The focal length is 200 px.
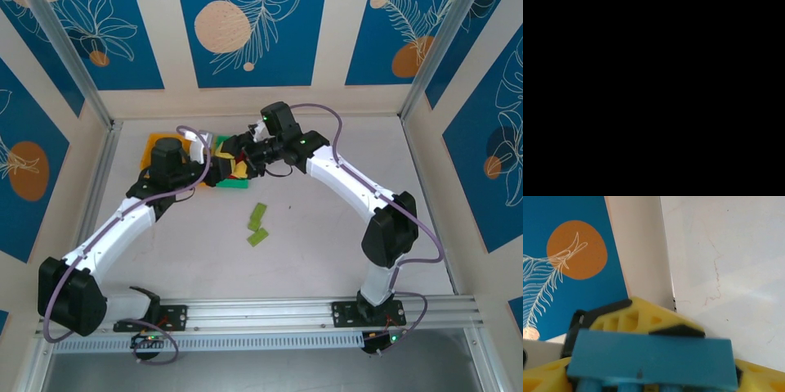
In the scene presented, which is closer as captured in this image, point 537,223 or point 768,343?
point 768,343

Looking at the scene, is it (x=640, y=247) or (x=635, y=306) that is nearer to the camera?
(x=635, y=306)

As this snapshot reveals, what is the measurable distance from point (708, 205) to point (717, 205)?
0.077 ft

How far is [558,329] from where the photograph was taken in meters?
0.571

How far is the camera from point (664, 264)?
68.9cm

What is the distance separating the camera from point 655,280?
68.7 cm

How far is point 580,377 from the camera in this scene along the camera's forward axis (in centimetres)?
7.3

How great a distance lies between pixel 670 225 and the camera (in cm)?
53.3

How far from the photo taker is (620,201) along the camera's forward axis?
57.3 cm

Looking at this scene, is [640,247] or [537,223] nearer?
[537,223]

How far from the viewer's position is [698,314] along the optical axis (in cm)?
54.8

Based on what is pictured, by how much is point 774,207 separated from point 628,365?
0.314 meters

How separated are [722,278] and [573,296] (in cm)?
40.8

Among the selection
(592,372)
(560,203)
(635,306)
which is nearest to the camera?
(592,372)

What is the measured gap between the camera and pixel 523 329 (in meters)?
0.529

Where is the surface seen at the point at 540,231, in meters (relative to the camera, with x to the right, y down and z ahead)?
(-0.287, -0.159, 0.499)

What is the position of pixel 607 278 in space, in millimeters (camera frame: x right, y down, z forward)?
(-141, -49, 607)

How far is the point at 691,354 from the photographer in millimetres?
73

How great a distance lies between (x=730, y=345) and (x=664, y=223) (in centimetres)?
53.0

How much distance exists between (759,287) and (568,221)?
0.482 meters

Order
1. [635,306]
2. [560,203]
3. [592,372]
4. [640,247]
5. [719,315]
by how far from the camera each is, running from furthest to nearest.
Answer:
[640,247], [560,203], [719,315], [635,306], [592,372]

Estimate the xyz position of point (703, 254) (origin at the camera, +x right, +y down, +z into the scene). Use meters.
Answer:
(0.112, -0.088, 0.450)

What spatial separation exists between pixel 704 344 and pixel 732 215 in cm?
33.6
